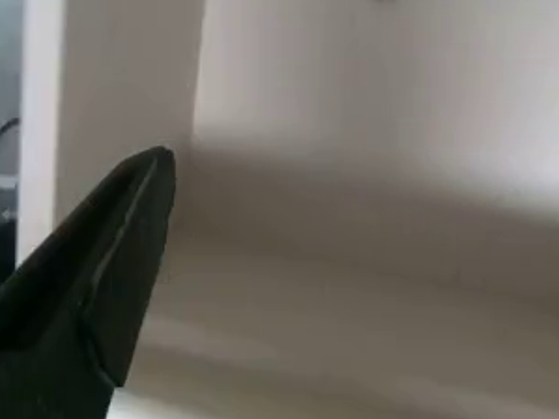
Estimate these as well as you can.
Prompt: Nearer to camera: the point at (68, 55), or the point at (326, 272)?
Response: the point at (68, 55)

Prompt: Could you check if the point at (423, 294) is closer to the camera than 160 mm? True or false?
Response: false

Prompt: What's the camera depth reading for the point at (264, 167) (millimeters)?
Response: roughly 429 mm

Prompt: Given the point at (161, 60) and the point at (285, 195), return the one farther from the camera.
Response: the point at (285, 195)

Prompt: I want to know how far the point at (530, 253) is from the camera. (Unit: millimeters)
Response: roughly 392 mm

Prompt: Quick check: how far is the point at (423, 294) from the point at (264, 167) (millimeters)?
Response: roughly 139 mm

